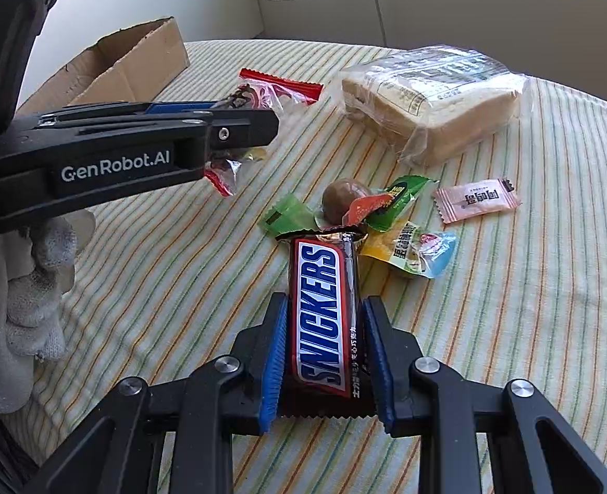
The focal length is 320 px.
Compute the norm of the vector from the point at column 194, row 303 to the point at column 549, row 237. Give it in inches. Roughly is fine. 7 inches
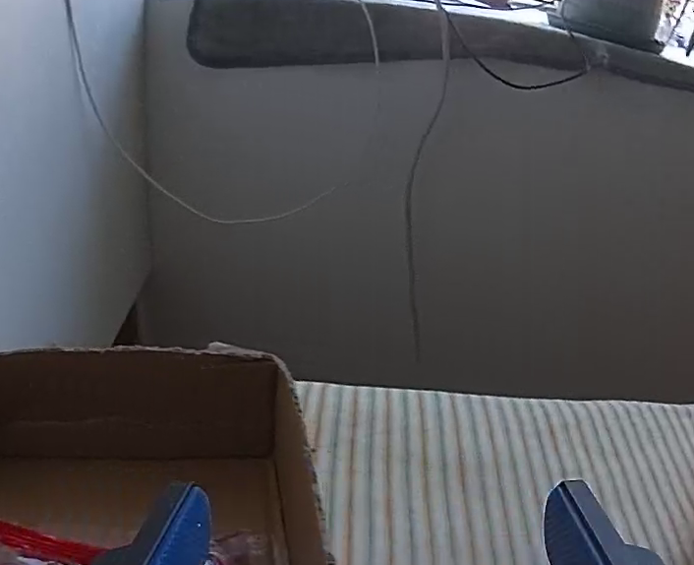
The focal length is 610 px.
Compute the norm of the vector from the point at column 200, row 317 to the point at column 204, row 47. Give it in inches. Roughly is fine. 13 inches
